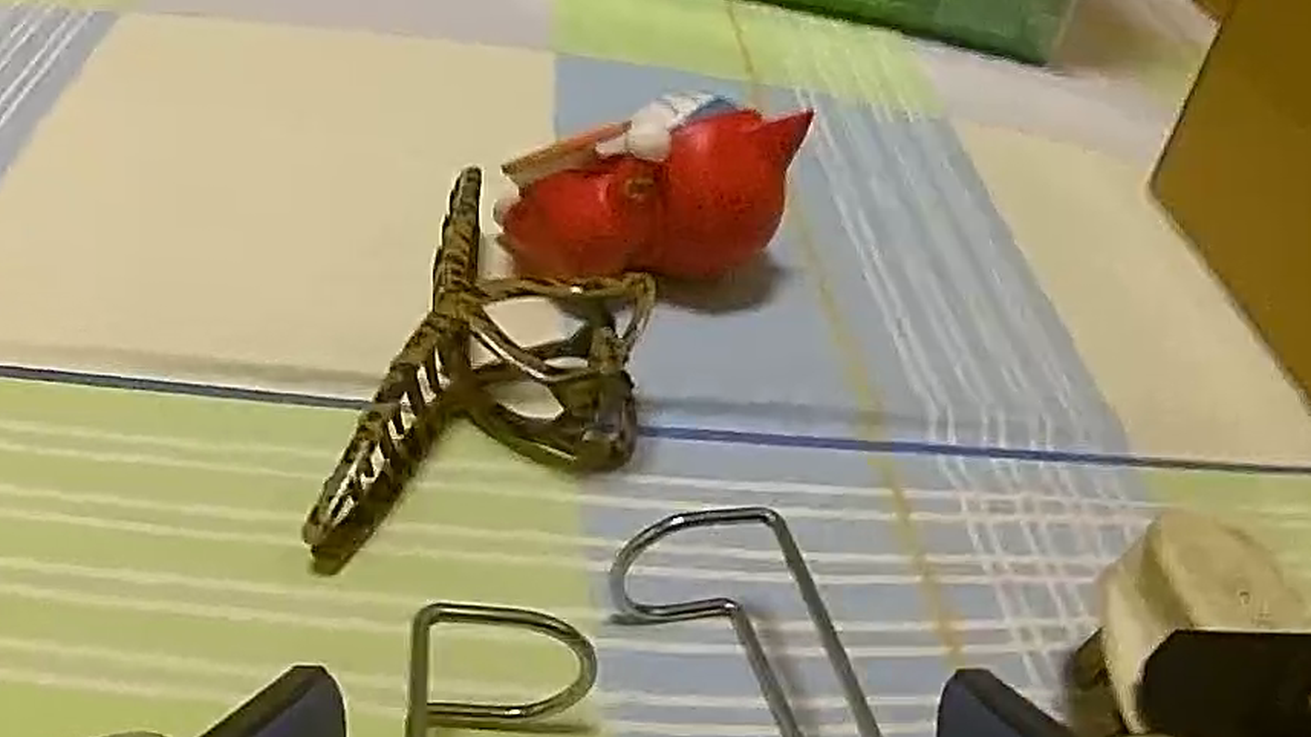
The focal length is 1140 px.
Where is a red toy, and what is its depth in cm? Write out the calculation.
Position in the image: (675, 193)
Opposite edges: (516, 186), (785, 192)
Size in pixels = sqrt((785 - 516)**2 + (192 - 186)**2) = 269 px
True size ~ 6.3 cm
Depth = focal length * true size / size in pixels = 1140 * 6.3 / 269 = 26.7 cm
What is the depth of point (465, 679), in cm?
18.7
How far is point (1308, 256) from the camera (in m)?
0.319
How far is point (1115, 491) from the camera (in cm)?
26.4
